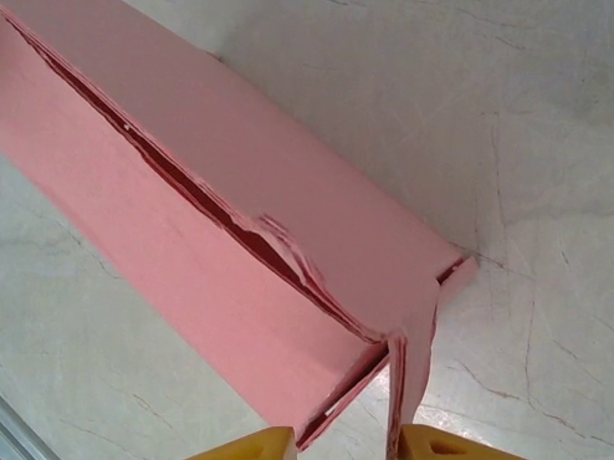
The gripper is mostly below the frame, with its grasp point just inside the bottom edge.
For pointing straight at the pink box located at column 214, row 224, is the needed shift up or down in the camera frame?
up
What side-to-side motion aligns the claw with the pink box located at column 214, row 224?
left: 3.0 centimeters
what's the forward distance to the pink box located at column 214, row 224 from the fingertips along the tool axis
3.7 centimeters
